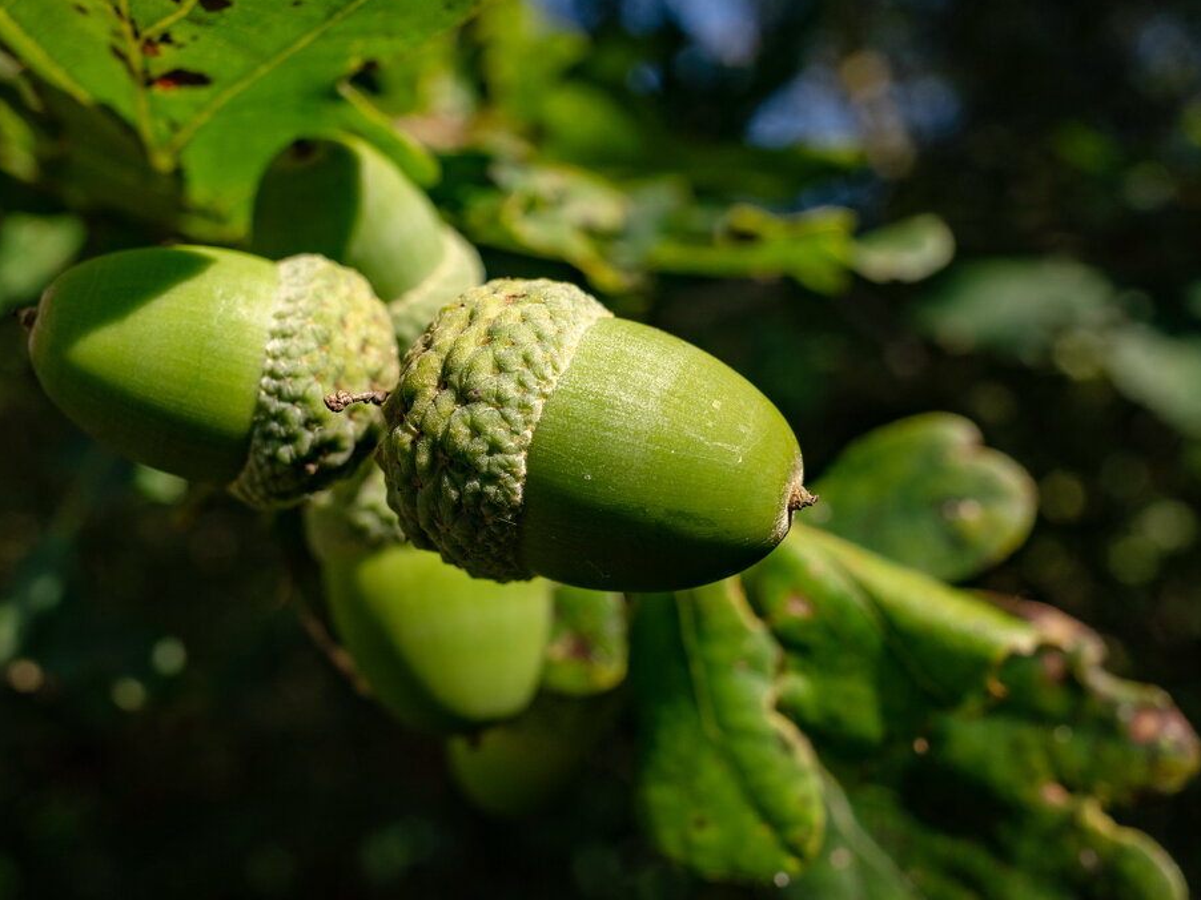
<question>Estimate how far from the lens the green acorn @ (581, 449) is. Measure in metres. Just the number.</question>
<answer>0.085</answer>
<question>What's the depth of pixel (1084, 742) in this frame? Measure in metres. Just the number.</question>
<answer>0.120</answer>
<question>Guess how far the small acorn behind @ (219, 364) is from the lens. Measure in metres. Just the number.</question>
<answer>0.092</answer>
